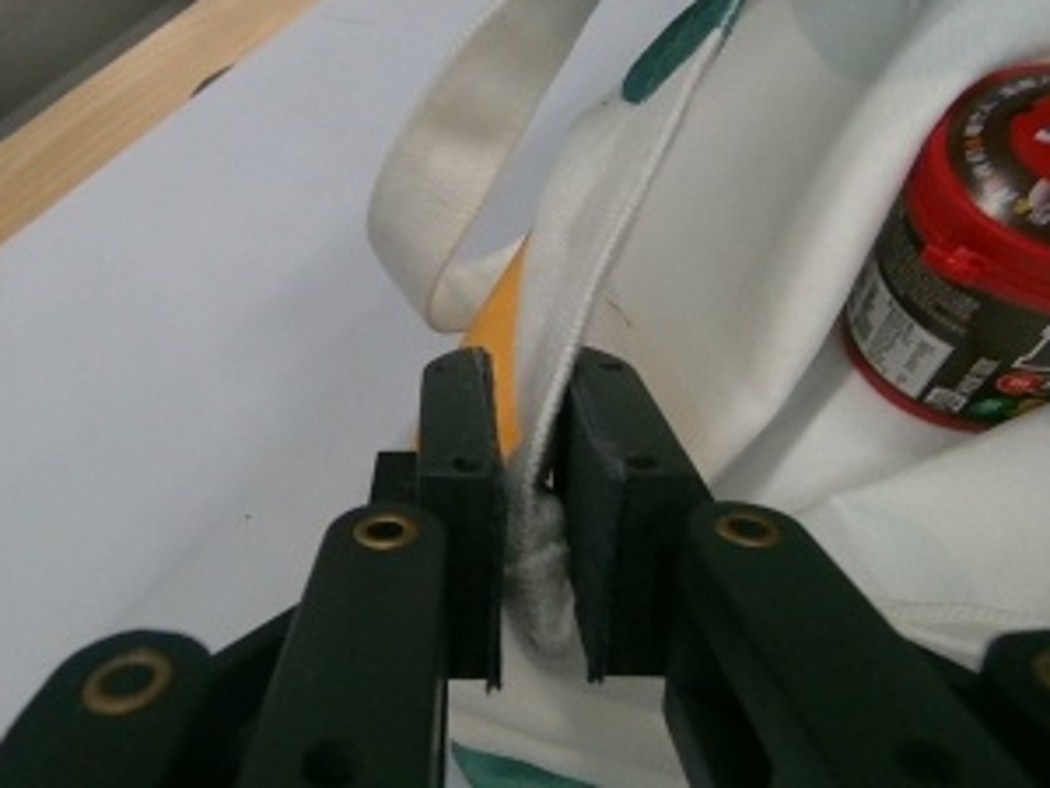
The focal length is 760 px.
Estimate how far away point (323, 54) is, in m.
0.346
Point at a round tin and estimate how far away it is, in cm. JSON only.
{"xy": [1020, 288], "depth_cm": 16.2}
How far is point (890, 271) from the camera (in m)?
0.194
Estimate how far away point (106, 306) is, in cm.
28.5
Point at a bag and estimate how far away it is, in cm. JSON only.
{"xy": [1009, 530], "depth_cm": 17.8}
